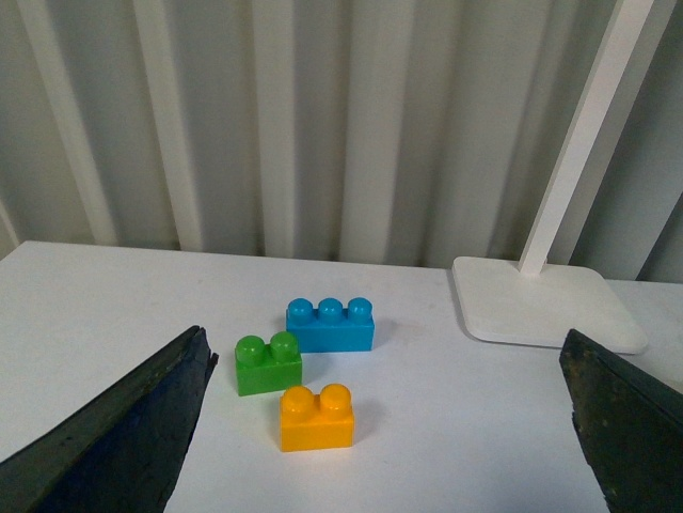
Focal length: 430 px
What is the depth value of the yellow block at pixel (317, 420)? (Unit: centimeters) Approximately 36.7 cm.
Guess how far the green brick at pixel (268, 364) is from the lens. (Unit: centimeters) Approximately 41.5 cm.
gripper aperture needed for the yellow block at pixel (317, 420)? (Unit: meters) Approximately 0.063 m.
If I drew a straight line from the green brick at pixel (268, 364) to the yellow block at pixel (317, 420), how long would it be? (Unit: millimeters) Approximately 79 mm.
